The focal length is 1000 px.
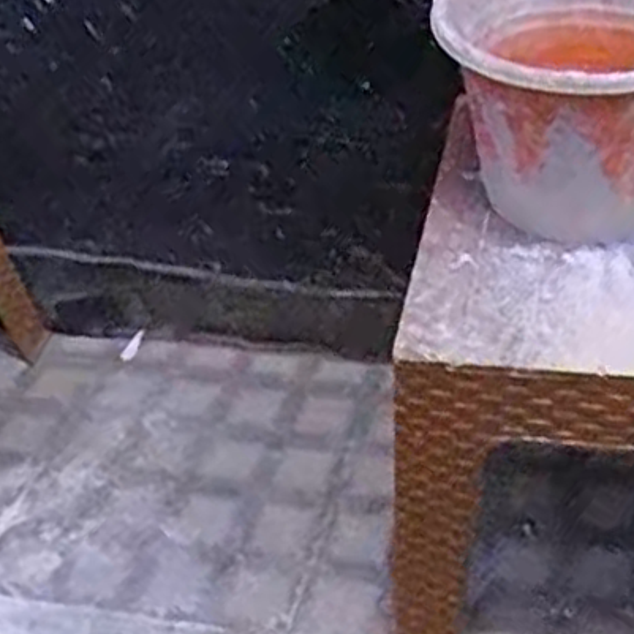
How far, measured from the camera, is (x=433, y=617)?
39.64 inches

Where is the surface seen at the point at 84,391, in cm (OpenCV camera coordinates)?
(-32.5, 10.6, 146.9)

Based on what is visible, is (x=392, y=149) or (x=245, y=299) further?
(x=245, y=299)

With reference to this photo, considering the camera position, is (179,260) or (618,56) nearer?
(618,56)

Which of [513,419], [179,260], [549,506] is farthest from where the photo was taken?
[179,260]

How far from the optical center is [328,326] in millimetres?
1447

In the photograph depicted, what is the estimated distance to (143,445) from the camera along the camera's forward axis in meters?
1.40

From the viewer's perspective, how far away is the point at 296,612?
1.17m

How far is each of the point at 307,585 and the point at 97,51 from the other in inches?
27.60

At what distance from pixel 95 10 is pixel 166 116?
0.15 meters

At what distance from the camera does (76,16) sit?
49.66 inches

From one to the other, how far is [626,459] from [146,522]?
2.003ft

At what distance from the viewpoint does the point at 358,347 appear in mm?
1438

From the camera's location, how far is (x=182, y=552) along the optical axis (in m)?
1.25

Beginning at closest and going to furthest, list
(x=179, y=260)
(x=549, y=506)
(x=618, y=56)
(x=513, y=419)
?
(x=513, y=419) < (x=618, y=56) < (x=549, y=506) < (x=179, y=260)

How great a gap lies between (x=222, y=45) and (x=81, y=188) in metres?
0.30

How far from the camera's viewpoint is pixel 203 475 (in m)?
1.35

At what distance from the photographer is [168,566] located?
1.24 m

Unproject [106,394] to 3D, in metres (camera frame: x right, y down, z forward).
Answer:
(-0.294, 0.111, 1.465)

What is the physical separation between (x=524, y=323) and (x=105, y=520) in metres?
0.69

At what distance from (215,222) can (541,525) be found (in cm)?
60.6

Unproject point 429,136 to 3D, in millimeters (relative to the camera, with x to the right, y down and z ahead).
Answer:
(134, -214, 1186)
